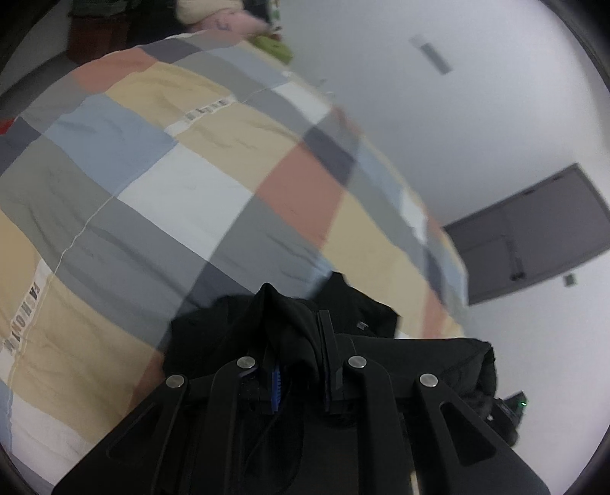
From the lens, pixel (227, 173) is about 425 millimeters away.
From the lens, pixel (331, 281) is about 460 millimeters away.
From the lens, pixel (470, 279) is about 1514 millimeters away.
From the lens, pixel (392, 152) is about 1735 millimeters away.
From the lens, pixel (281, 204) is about 482 millimeters away.
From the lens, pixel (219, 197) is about 400 millimeters away.
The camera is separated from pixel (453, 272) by 996 millimeters.
